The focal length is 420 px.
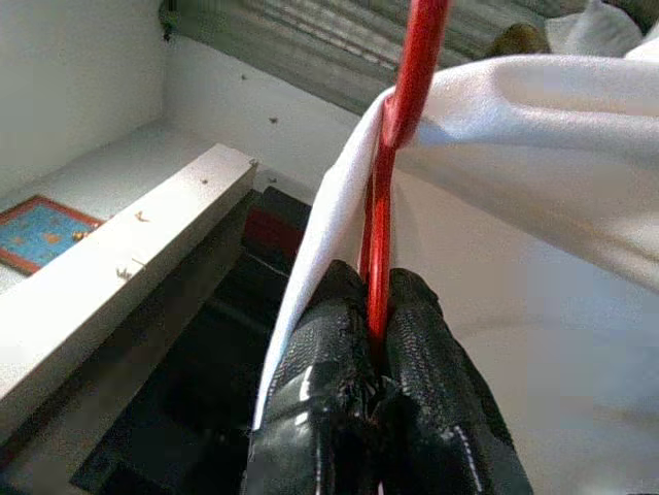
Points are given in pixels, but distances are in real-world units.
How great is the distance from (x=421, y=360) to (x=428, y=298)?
18 mm

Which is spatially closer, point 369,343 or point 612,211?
point 369,343

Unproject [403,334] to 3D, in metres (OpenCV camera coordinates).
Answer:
(0.012, 0.015, 0.067)

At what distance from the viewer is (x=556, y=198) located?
0.103 meters

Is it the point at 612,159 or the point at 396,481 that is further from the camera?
the point at 612,159

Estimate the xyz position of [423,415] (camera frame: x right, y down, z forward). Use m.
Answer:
(0.013, 0.024, 0.058)

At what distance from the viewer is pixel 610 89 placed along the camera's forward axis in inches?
3.33

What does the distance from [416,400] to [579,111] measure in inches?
2.74

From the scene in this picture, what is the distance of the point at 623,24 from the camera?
34.94 inches

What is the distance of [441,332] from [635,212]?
6.9cm

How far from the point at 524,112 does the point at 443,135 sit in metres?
0.017

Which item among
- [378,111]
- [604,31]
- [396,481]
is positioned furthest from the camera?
[604,31]

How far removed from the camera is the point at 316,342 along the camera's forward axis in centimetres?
6.4

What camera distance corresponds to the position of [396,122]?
0.072 meters

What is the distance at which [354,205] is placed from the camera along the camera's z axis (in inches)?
3.37

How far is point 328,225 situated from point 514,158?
4.8cm

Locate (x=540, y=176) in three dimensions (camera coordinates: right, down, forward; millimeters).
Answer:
(50, -16, 99)

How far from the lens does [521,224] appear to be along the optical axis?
113mm

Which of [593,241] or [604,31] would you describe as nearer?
[593,241]

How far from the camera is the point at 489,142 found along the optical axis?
0.090m

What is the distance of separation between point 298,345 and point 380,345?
0.046 feet

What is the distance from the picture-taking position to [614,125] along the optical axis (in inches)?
3.37

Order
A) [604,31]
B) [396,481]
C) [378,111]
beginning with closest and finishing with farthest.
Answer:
[396,481], [378,111], [604,31]
